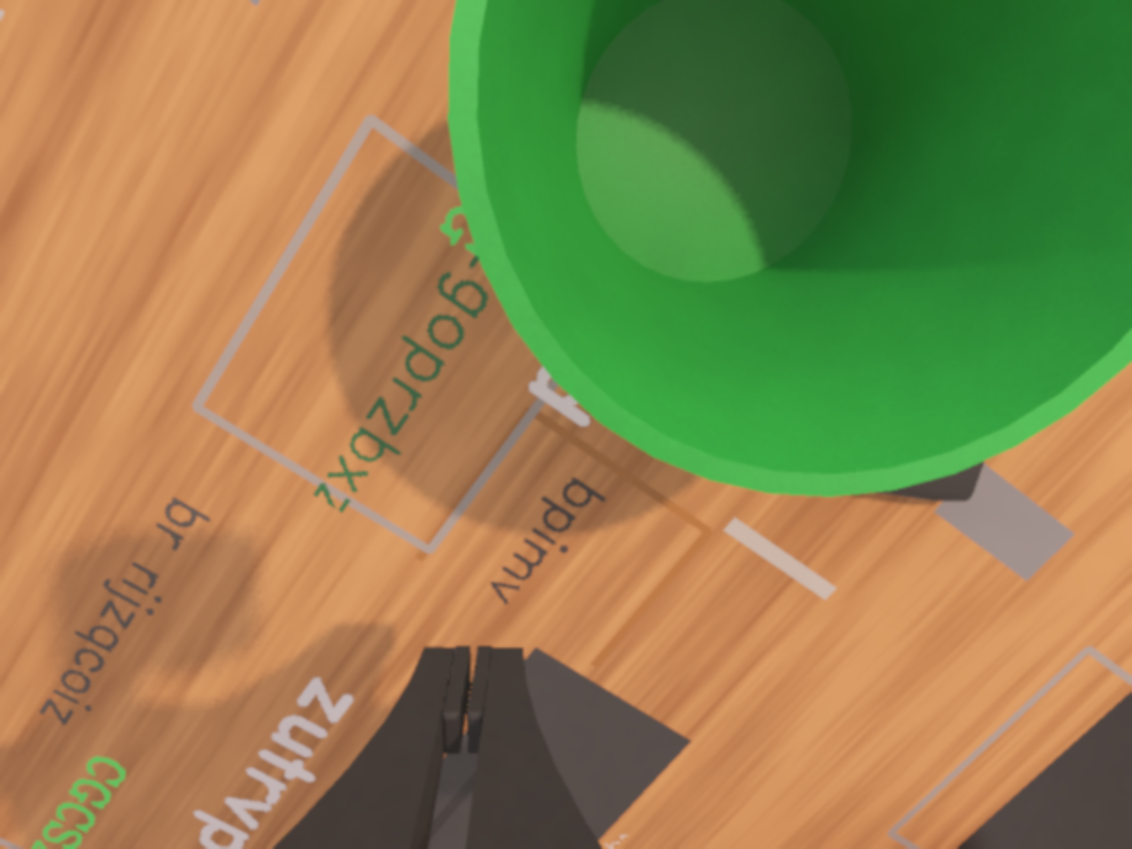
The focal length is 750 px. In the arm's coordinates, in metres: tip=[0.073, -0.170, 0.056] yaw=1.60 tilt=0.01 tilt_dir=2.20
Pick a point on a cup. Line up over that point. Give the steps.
Cup: at (805, 221)
Where the gripper would land: (503, 466)
Error right in the image ≈ 0.064 m
Error up in the image ≈ 0.056 m
Image right, in the arm's axes = (cos(yaw), sin(yaw)) = (cos(1.60), sin(1.60)) = (-0.029, 1.000)
Image up, in the arm's axes = (-sin(yaw), cos(yaw)) = (-1.000, -0.029)
Move = error right * image right + error up * image up = 0.064 * (-0.029, 1.000) + 0.056 * (-1.000, -0.029) = (-0.058, 0.062) m
Target = tip + move = (0.073, -0.170) + (-0.058, 0.062) = (0.015, -0.108) m
Length of the move = sqrt((-0.058)^2 + 0.062^2) = 0.085 m
Lined up before moving (within 0.02 m)? 0.085 >= 0.02, so no
